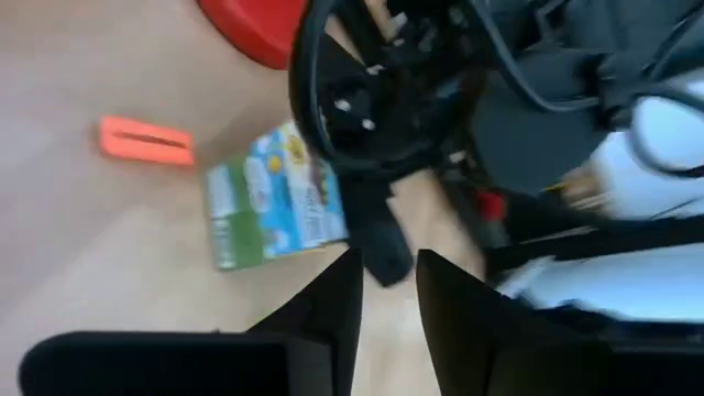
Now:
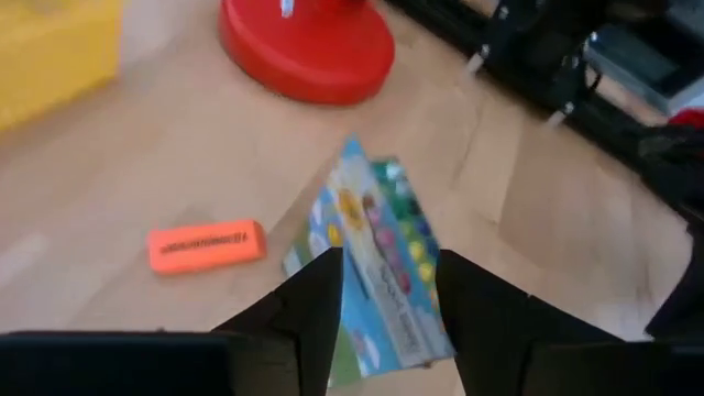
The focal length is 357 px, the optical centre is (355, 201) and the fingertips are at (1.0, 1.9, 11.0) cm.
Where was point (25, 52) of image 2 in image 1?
out of view
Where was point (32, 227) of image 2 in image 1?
out of view
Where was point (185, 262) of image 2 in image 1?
[131, 150]
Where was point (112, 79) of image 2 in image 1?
out of view
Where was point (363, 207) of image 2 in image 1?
[306, 150]
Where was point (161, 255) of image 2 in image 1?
[112, 138]
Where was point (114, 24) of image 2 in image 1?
out of view
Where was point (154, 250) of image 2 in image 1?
[107, 132]
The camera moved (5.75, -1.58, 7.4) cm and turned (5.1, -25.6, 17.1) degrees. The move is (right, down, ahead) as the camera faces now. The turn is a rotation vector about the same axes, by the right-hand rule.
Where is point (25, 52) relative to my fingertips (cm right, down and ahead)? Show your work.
In image 1: out of view, so can't triangulate
Depth by eye ≈ 16.3 cm
Right of the camera ≈ -15.2 cm
Down from the camera ≈ -6.9 cm
From the fingertips = (right, down, depth) - fingertips = (-15.2, -6.9, 16.3) - (1.0, 1.9, 11.0) = (-16.2, -8.8, 5.3) cm
Would the fingertips close on that exact spot? no
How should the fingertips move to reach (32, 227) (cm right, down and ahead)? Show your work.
In image 1: out of view, so can't triangulate
Depth by eye ≈ 17.5 cm
Right of the camera ≈ -16.0 cm
Down from the camera ≈ 1.3 cm
From the fingertips = (right, down, depth) - fingertips = (-16.0, 1.3, 17.5) - (1.0, 1.9, 11.0) = (-17.0, -0.6, 6.5) cm
Would the fingertips close on that exact spot? no
